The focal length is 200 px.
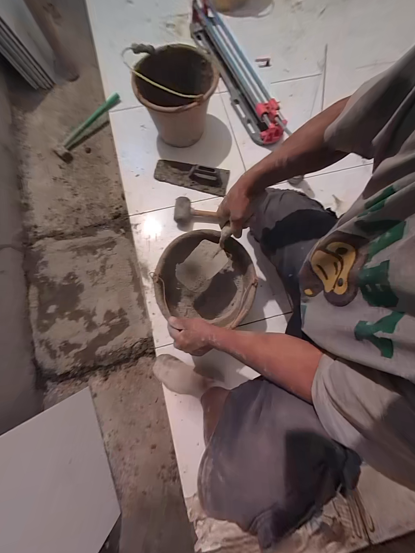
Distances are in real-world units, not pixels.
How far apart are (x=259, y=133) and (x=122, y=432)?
120.4cm

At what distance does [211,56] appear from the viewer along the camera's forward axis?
882 mm

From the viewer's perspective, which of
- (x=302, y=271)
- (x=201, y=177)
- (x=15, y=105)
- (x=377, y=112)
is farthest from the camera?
(x=15, y=105)

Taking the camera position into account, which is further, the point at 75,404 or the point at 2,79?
the point at 2,79

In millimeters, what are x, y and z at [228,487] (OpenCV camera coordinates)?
(25, 255, 243)

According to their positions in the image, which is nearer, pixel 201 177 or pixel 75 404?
pixel 75 404

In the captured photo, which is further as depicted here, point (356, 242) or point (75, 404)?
point (75, 404)

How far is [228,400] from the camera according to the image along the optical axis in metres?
0.36

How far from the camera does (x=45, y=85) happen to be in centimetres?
90.5

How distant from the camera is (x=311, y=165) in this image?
366mm

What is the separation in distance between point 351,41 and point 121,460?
219.9 cm

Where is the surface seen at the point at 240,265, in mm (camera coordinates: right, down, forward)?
(96, -35, 592)

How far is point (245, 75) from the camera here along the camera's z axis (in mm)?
863

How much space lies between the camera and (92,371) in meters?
0.69

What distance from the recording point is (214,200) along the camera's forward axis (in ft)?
2.55

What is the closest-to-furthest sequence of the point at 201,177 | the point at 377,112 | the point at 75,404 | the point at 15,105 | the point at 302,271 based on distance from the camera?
the point at 377,112, the point at 302,271, the point at 75,404, the point at 201,177, the point at 15,105

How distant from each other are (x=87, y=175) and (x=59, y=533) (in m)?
1.11

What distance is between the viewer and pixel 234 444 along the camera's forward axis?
0.933 ft

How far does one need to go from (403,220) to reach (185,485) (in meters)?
0.84

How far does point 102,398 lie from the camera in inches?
26.51

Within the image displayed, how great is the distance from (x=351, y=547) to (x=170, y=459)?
1.896 ft

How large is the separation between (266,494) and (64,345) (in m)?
0.69

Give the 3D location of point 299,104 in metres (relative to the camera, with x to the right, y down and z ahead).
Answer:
(0.399, -0.751, 0.862)
